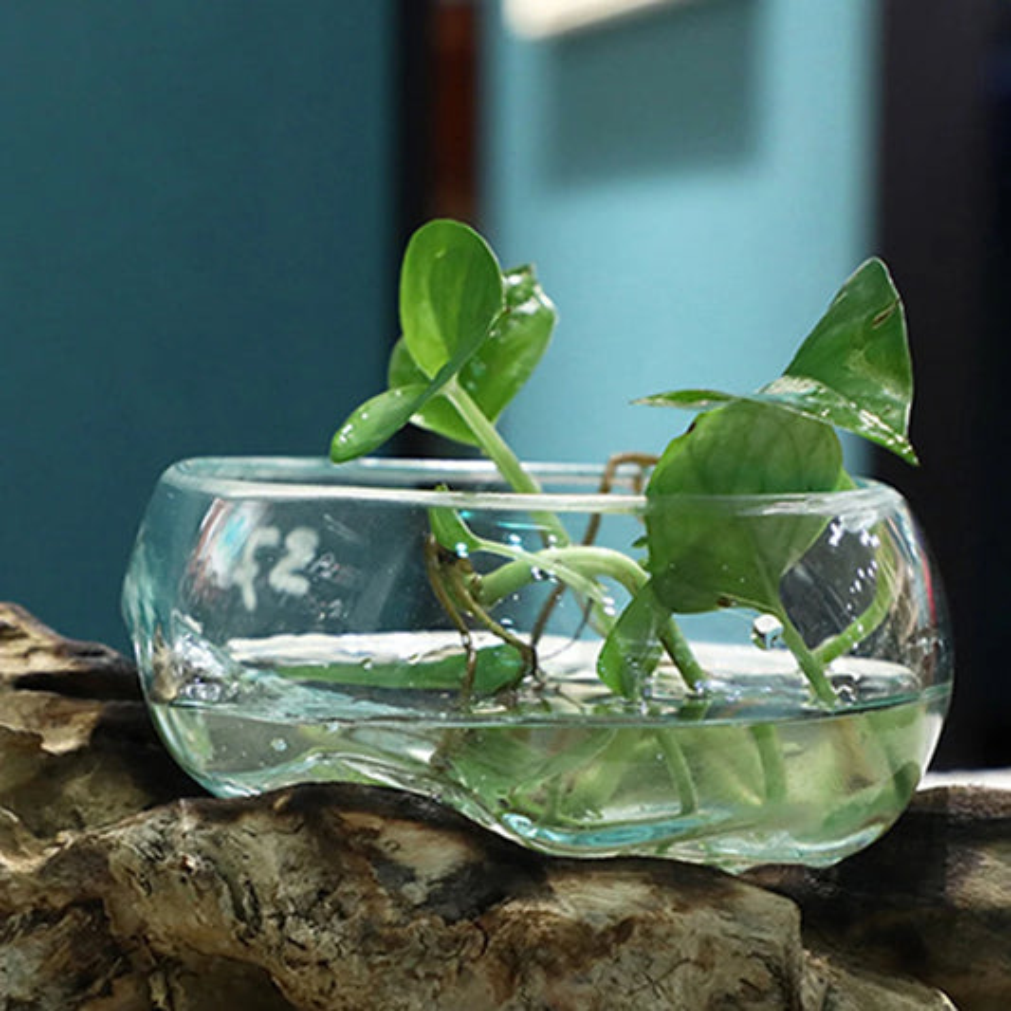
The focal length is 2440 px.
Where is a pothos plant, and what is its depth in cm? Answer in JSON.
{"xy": [700, 465], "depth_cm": 52.8}
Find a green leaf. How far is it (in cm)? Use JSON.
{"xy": [841, 368], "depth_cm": 52.3}
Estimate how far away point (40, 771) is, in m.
0.579
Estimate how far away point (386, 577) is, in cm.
54.4
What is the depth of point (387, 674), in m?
0.543
